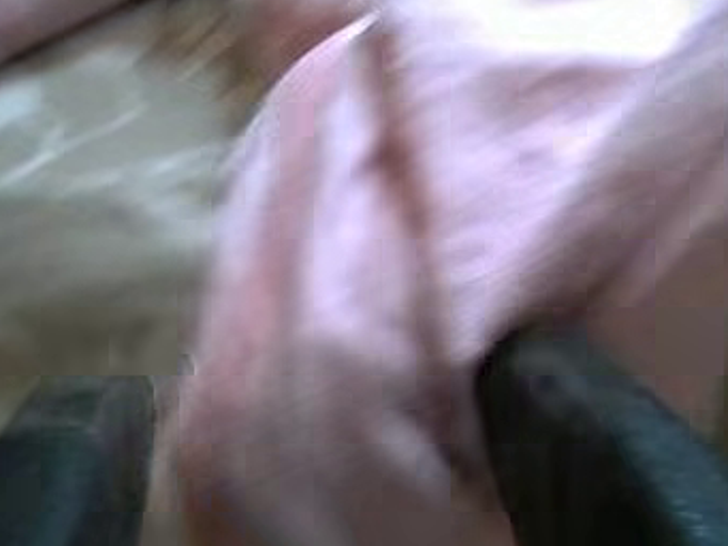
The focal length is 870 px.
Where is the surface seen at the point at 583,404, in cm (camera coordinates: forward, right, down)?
(7.9, 2.0, 1.2)

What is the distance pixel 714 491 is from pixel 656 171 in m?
0.041

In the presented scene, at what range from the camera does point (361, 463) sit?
0.095 meters

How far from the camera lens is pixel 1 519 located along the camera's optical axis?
6.1 cm

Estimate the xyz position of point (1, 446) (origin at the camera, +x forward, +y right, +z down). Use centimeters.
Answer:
(7.3, -3.3, 1.6)

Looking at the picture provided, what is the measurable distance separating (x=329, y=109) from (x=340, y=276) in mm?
35

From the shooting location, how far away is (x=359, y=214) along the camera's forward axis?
11.3 centimetres

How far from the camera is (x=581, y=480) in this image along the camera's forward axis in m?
0.074

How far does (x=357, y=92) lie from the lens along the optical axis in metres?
0.130

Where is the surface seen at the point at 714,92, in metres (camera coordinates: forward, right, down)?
(0.094, 0.037, -0.019)

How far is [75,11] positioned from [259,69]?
62 mm

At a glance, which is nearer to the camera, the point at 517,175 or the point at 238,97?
the point at 517,175

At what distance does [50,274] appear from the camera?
0.639ft

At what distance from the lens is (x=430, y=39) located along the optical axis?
127 millimetres

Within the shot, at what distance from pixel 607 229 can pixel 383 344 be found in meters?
0.027

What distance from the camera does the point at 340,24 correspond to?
0.163 meters

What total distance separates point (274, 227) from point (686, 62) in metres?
0.056

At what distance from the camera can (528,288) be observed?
103 mm

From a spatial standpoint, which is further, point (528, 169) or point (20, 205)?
point (20, 205)

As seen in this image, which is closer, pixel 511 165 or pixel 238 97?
pixel 511 165

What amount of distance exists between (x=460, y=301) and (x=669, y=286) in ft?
0.078
